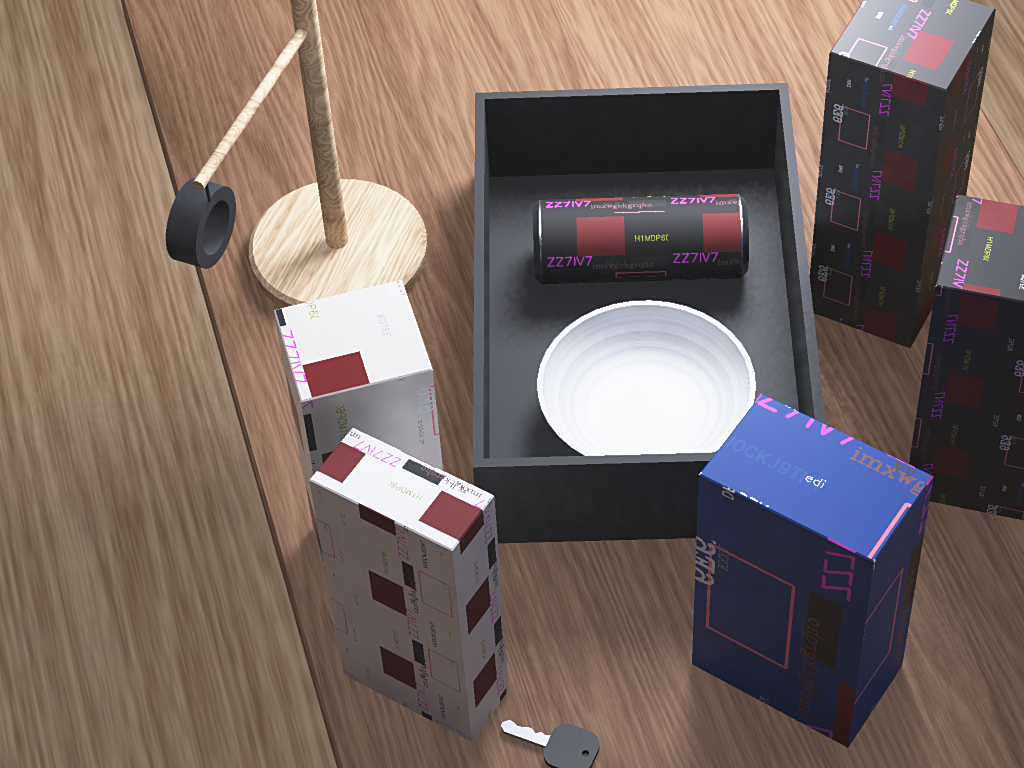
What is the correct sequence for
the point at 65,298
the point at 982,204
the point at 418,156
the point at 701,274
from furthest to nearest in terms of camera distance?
the point at 65,298 → the point at 418,156 → the point at 701,274 → the point at 982,204

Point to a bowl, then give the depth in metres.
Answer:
(645, 381), 1.458 metres

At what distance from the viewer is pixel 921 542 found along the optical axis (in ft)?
4.049

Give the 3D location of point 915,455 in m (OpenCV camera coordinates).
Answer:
(0.233, 0.041, 1.371)

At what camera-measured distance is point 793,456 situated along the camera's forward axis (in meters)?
1.202

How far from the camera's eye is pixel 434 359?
4.870 feet

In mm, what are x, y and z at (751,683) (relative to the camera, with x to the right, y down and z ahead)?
(132, 165, 1312)

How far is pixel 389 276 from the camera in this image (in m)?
1.511

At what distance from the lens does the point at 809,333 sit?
1.388 meters

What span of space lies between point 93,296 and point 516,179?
957mm

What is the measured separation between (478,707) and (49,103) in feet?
4.859

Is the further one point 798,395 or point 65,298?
point 65,298

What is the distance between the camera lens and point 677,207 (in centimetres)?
148.1

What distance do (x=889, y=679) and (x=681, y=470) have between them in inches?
6.42

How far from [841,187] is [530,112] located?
232 mm

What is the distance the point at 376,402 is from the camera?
1.231m

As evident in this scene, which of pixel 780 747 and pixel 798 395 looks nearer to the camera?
pixel 780 747

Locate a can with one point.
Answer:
[640, 239]

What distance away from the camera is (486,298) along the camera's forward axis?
145.7 centimetres
